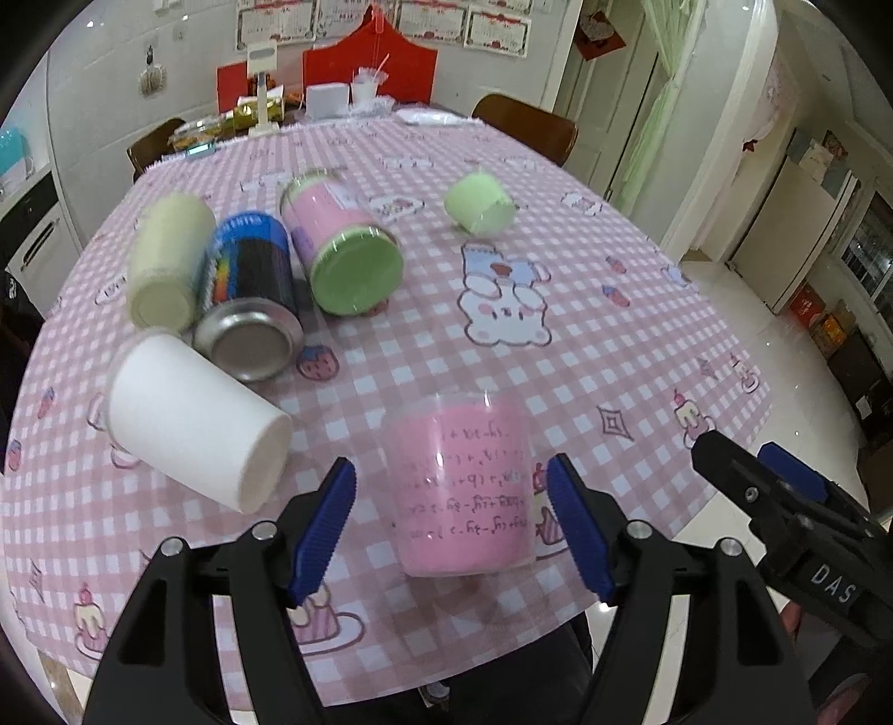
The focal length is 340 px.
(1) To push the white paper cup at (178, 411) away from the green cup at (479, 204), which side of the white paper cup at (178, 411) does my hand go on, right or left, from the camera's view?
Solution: Right.
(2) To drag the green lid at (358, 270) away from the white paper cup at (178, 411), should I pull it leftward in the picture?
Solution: No.
